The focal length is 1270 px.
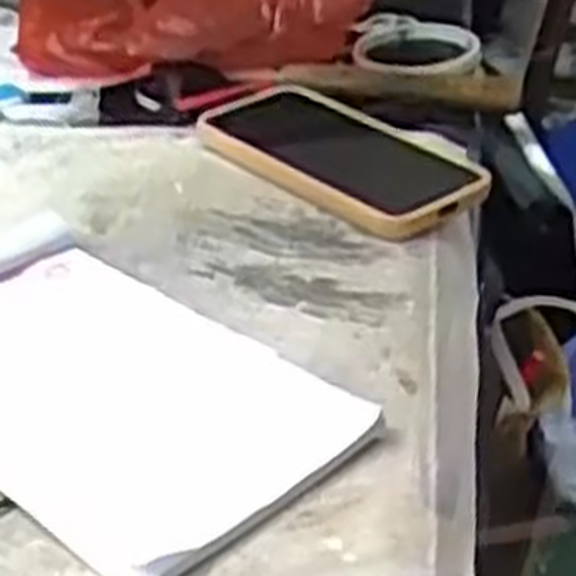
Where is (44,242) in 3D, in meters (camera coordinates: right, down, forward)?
(-0.117, -0.022, 0.610)

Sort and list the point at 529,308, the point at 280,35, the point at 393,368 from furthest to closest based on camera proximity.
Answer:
the point at 280,35
the point at 529,308
the point at 393,368

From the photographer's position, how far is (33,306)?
591 millimetres

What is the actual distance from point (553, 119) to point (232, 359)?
165.7 cm

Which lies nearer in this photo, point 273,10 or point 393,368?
point 393,368

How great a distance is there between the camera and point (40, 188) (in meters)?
0.70

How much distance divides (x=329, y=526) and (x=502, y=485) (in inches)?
9.09

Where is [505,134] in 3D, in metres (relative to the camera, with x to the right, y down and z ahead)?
(0.139, -0.098, 0.823)

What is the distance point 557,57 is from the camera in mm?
2208

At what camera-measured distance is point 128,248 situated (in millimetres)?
625

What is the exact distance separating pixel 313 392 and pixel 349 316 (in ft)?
0.20

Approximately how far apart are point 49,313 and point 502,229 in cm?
33.7

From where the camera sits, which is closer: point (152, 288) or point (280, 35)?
point (152, 288)

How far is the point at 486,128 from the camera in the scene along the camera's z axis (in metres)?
0.81

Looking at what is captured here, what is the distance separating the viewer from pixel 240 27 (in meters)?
0.85

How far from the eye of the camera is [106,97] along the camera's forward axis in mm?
841

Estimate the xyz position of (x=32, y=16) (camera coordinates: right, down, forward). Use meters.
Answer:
(-0.181, -0.191, 0.908)

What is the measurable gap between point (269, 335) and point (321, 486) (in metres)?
0.10

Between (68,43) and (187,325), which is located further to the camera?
(68,43)

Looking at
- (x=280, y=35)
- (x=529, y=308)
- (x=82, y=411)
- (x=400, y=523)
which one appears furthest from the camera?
(x=280, y=35)

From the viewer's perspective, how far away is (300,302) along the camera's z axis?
0.58 metres

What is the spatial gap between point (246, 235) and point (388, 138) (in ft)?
0.41

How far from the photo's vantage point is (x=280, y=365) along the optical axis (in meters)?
0.53
